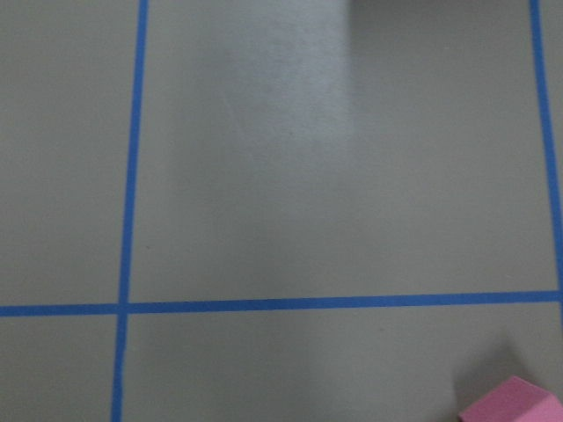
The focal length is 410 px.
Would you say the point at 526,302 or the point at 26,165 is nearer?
the point at 526,302

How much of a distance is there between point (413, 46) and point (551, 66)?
5.27 inches

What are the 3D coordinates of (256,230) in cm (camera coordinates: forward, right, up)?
(38.0, -2.4, -2.0)

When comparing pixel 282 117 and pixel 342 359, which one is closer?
pixel 342 359

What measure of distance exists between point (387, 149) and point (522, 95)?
142 millimetres

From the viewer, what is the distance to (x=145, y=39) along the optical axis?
0.416 m

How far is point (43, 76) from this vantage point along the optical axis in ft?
1.353

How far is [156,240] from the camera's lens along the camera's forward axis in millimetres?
382

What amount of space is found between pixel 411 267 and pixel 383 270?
0.025 m

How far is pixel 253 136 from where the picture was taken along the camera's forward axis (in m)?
0.395

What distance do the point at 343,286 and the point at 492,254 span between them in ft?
0.452

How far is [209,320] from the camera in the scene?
1.207 feet

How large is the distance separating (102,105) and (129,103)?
0.091 ft

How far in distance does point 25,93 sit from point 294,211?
29.7 centimetres

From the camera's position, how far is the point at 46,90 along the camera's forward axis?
410 millimetres

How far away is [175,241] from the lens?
1.251ft

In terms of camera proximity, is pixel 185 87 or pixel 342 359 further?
pixel 185 87

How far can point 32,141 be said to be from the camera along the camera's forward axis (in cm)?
40.1

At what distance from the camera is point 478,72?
396 mm

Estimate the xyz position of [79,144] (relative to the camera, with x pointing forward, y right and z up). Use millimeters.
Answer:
(399, -199, 64)

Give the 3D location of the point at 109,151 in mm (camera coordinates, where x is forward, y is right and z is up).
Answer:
(397, -169, 57)
